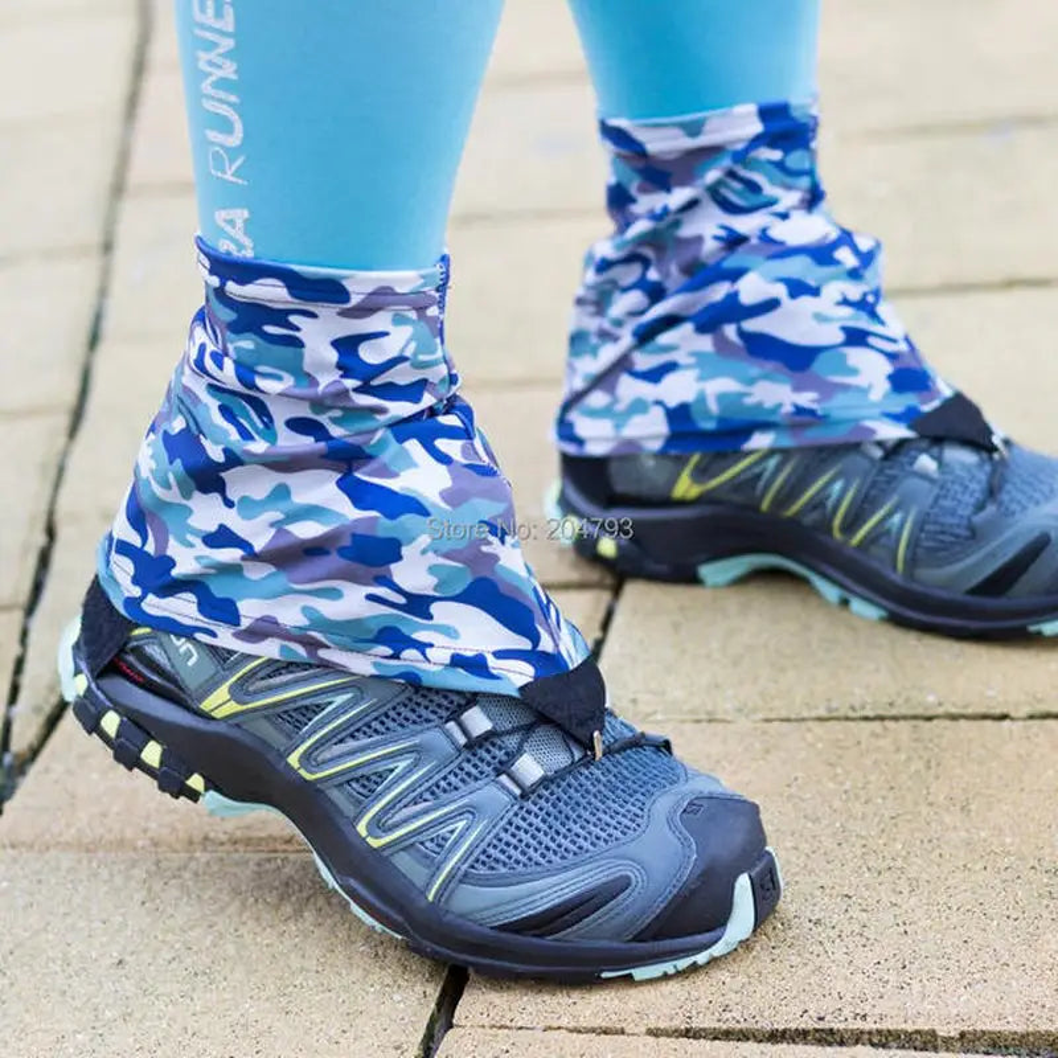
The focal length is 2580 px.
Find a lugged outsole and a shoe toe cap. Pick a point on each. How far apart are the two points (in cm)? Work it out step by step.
Lugged outsole: pixel (228, 808), depth: about 92.2 cm
Shoe toe cap: pixel (712, 865), depth: about 87.9 cm
Gap in the image plane: about 17.1 cm
Depth gap = 92.2 - 87.9 = 4.3 cm
Total distance = sqrt(gap in the image plane^2 + depth gap^2) = sqrt(17.1^2 + 4.3^2) = 17.6 cm
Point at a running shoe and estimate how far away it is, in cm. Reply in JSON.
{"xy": [441, 804], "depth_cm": 88.6}
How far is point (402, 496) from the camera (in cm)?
87.5
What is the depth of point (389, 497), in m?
0.874
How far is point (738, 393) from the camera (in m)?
1.094
